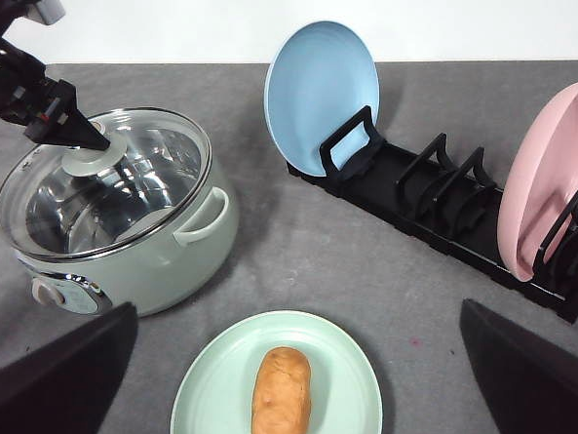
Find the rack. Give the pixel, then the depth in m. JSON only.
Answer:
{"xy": [437, 206], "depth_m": 0.493}

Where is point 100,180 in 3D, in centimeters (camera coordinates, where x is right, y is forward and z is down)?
(-24.2, 57.5, -4.7)

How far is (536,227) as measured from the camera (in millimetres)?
486

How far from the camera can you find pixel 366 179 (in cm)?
61.1

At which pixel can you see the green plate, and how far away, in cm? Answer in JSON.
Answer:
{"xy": [354, 362], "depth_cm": 44.3}

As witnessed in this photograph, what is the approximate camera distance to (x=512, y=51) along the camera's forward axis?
73.8cm

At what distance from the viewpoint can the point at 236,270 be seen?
0.560 m

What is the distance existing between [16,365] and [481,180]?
0.550m

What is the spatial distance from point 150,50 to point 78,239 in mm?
545

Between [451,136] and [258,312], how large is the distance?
385 mm

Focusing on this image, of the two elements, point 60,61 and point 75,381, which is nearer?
point 75,381

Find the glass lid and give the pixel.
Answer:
(106,177)

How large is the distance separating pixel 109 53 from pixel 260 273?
702 millimetres

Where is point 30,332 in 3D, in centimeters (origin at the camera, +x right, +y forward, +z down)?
(-31.7, 55.3, 14.1)

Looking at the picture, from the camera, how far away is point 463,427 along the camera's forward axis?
0.402 metres

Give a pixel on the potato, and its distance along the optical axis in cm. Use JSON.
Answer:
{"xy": [279, 395], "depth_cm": 39.5}

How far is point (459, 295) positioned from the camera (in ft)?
1.588

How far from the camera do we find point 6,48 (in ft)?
1.271

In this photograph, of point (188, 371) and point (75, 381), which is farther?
point (188, 371)

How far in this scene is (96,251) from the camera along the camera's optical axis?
17.23 inches

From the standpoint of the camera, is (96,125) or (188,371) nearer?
(188,371)
